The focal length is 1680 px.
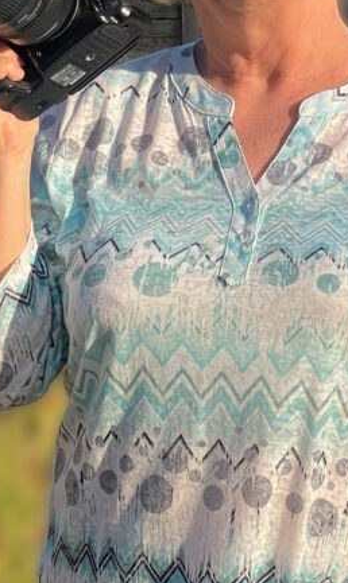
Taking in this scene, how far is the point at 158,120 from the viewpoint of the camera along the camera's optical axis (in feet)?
5.51

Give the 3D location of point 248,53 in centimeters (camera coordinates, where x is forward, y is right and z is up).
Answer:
(168, 7, 24)

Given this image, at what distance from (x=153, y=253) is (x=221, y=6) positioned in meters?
0.25

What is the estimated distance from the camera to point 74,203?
169 centimetres

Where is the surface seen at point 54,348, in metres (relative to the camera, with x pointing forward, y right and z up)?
(1.72, -0.12, -0.06)

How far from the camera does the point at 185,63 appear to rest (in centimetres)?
173

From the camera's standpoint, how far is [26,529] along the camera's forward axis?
306cm

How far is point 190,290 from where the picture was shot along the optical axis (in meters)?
1.56

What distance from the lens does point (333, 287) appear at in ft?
5.00

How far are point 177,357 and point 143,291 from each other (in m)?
0.07

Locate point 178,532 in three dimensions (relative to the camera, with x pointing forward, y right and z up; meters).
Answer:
(1.58, 0.00, -0.23)

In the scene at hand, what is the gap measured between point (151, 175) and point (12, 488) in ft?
5.05

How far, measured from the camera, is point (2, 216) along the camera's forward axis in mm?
1645

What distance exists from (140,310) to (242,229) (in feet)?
0.40

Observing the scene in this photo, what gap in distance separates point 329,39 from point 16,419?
169cm

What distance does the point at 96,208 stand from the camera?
5.41 ft

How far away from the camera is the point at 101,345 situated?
5.30 ft

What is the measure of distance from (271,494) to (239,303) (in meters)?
0.18
